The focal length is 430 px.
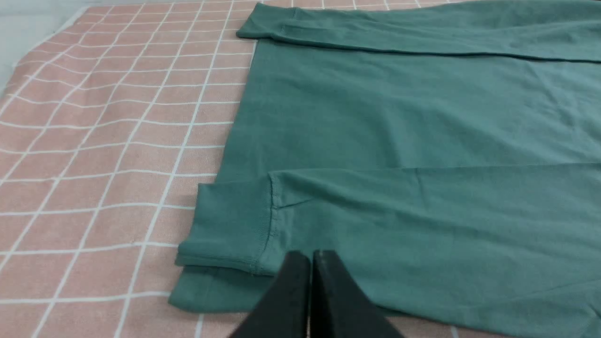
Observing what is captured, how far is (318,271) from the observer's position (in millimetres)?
100

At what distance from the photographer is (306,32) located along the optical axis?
0.58 metres

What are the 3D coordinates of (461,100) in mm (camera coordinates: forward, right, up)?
(436, 163, 70)

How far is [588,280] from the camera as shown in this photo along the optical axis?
0.875 ft

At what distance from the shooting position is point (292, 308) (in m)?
0.08

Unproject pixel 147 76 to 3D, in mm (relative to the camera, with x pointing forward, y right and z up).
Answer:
(505, -180, 109)

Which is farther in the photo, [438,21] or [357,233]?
[438,21]

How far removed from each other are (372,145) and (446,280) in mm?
149

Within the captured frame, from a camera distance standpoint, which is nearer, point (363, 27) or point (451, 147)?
point (451, 147)

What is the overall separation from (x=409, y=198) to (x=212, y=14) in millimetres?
474

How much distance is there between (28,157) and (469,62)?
1.539 feet

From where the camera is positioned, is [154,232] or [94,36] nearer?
[154,232]

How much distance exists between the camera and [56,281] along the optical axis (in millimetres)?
280

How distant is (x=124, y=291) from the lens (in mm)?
272

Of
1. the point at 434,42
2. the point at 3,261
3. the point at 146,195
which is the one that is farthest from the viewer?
the point at 434,42

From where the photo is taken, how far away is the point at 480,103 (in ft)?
1.41

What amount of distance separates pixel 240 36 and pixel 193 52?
7.3 centimetres

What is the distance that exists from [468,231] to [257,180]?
166mm

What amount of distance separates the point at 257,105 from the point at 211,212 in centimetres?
15.8

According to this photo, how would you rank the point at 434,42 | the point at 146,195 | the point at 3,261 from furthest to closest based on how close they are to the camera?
the point at 434,42
the point at 146,195
the point at 3,261

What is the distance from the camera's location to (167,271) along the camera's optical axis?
0.931 ft

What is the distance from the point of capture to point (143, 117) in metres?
0.43

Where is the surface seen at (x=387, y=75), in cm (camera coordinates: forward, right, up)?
(48.5, 9.9, 10.6)
